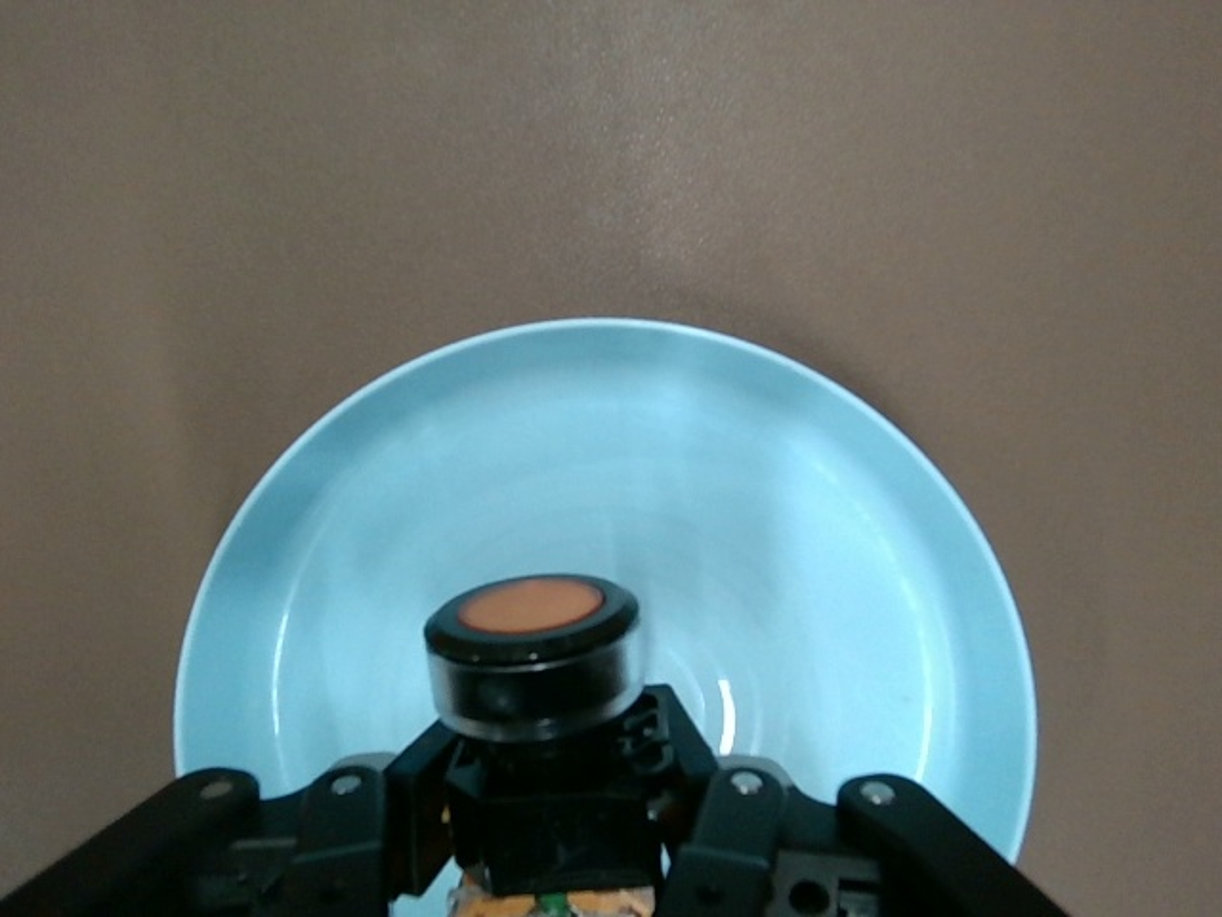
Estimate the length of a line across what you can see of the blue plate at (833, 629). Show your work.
Actual size ≈ 16.6 cm
Opposite edges: (225, 537), (1012, 604)
Size in the image = sqrt((1012 - 225)^2 + (604 - 537)^2) = 790 px
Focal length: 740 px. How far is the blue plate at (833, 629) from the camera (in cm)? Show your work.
Depth = focal length * actual size / size in the image = 740 * 16.6 / 790 = 15.5 cm
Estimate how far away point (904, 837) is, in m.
0.10
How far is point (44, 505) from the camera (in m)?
0.17
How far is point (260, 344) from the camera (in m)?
0.17
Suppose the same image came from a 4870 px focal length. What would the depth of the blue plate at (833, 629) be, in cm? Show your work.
Depth = focal length * actual size / size in the image = 4870 * 16.6 / 790 = 102.3 cm
